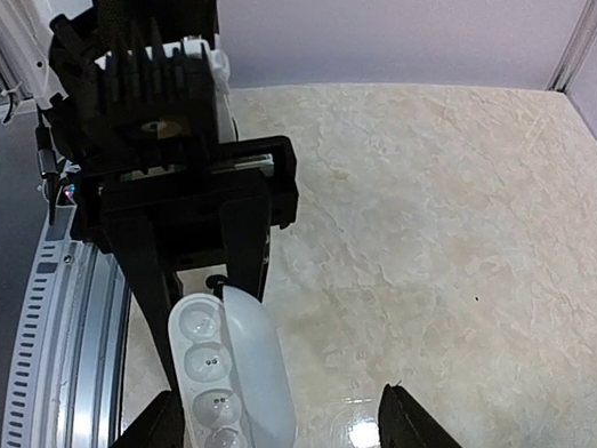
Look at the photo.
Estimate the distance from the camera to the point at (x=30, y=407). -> 11.7 inches
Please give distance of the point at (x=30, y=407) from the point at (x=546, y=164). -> 28.0 inches
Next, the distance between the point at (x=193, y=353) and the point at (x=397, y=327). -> 10.8 inches
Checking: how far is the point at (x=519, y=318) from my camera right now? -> 14.4 inches
